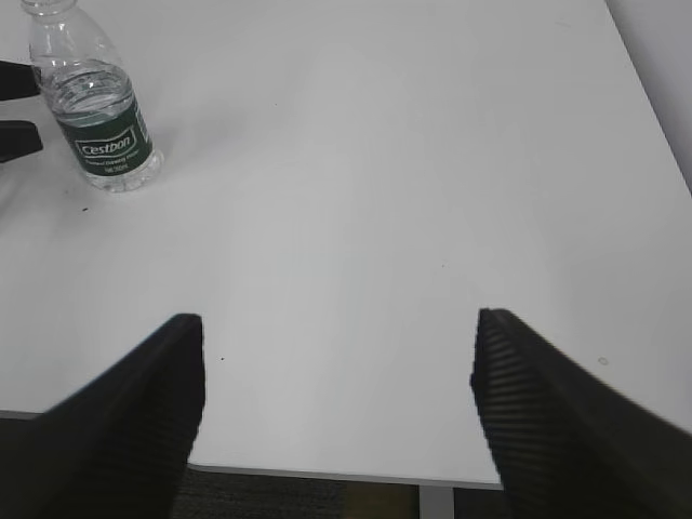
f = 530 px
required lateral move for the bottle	left
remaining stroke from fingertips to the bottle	27.9 cm
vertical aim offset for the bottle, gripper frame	up by 1.8 cm
